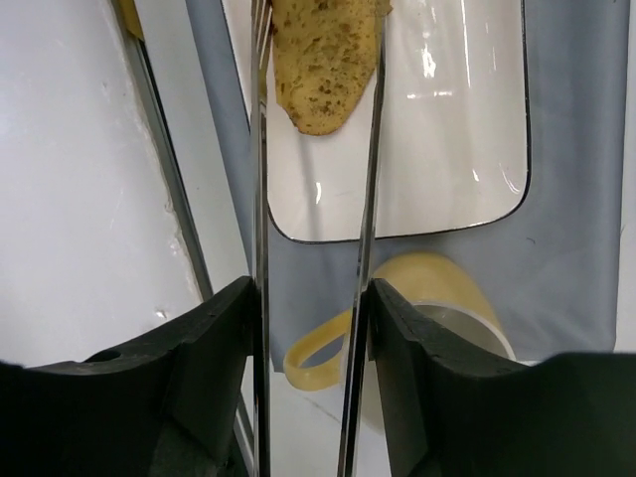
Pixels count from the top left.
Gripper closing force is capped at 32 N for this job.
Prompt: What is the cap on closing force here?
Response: 32 N

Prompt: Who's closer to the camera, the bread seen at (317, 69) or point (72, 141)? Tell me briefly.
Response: Going with the bread seen at (317, 69).

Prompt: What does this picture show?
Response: Two thin metal gripper fingers on black mounts hang over a white tray holding a browned, bread-like item, with a yellow mug lying on a grey mat nearby.

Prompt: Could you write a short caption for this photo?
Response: A gripper reaches over a table toward a speckled item.

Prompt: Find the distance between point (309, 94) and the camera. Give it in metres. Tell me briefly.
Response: About 0.221 m.

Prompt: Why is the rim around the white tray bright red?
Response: It isn't red; the rim is black.

